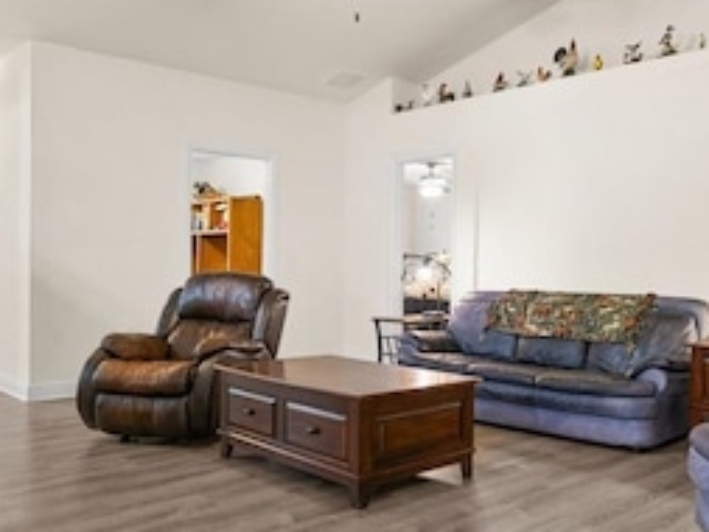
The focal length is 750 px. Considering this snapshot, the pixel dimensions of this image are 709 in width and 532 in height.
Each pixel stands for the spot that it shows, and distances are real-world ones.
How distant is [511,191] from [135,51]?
3.23 metres

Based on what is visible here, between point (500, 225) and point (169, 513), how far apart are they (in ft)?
12.5

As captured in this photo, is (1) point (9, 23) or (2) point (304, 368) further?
(1) point (9, 23)

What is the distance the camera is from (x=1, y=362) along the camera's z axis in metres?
6.71

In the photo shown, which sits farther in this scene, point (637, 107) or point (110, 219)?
point (110, 219)

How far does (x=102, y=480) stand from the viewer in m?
3.90

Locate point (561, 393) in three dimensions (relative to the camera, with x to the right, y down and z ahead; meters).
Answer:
(1.26, 0.76, 4.38)

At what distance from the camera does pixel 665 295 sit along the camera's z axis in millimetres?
5040

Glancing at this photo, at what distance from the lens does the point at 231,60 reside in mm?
6701

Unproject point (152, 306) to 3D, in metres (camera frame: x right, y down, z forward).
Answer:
(-1.62, 0.34, 6.72)

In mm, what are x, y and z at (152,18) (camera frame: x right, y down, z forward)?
(-1432, -1847, 5938)

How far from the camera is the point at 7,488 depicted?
3812 mm

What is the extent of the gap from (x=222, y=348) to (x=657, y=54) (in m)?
3.72

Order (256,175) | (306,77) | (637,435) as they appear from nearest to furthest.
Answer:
(637,435)
(306,77)
(256,175)

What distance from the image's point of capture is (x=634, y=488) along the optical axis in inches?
135

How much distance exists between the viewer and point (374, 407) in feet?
11.1

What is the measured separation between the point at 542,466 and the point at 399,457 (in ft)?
2.98

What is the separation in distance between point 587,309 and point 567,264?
907mm

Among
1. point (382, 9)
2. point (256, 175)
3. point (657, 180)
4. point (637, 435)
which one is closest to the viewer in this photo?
point (637, 435)

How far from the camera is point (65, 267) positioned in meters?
6.29

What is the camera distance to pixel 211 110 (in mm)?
6977

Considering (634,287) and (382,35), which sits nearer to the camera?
(634,287)

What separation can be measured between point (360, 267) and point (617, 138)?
3061 mm
